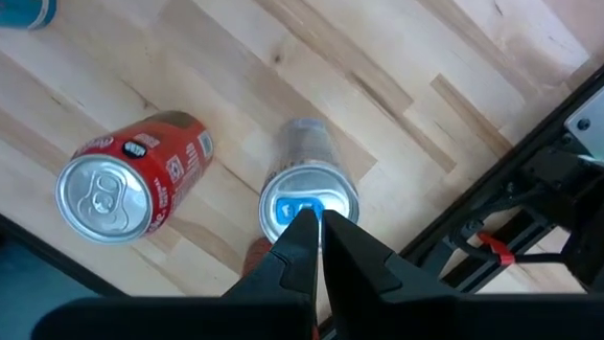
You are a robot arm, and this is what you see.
the silver can @ (308,198) z-depth:
6.9 inches.
measured depth of the red can @ (128,182):
7.3 inches.
measured distance the red can @ (128,182) to the silver can @ (308,198):
4.0 inches.
est. distance point (273,45) to point (274,194):
5.9 inches.
